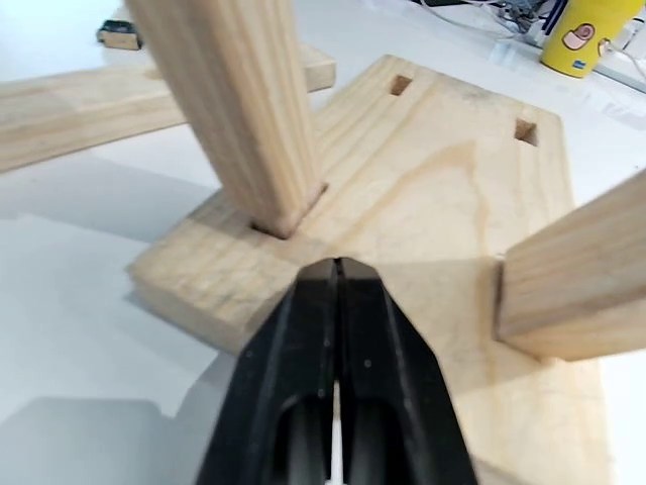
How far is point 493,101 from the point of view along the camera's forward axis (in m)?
0.207

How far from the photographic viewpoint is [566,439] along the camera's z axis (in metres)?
0.085

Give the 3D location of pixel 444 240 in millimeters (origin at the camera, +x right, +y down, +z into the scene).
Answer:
(46, -6, 121)

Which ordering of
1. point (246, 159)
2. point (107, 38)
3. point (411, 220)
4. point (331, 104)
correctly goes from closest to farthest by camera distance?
point (246, 159) < point (411, 220) < point (331, 104) < point (107, 38)

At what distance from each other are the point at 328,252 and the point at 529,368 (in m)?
0.074

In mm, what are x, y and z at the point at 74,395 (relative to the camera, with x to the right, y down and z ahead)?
(-79, 43, 95)

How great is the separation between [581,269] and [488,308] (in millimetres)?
30

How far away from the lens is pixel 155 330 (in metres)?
0.109

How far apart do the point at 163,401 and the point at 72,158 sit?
0.141m

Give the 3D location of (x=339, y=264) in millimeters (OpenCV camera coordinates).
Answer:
(4, 2, 89)

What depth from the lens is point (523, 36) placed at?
0.501 m

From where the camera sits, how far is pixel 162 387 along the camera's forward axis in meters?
0.099

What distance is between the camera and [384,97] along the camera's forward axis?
0.188 metres

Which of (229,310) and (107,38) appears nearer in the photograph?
(229,310)

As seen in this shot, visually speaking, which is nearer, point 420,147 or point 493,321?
point 493,321

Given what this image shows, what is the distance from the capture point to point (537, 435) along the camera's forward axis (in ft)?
0.272

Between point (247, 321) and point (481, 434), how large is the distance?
7.1cm

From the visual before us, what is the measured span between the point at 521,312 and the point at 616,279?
27 millimetres

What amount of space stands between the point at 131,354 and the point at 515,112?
0.249 metres

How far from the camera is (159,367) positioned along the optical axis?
4.05 inches

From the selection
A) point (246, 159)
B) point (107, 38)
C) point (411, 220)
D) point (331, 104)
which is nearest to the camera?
point (246, 159)

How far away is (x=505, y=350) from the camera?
0.318 ft

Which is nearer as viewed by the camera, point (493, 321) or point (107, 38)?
point (493, 321)
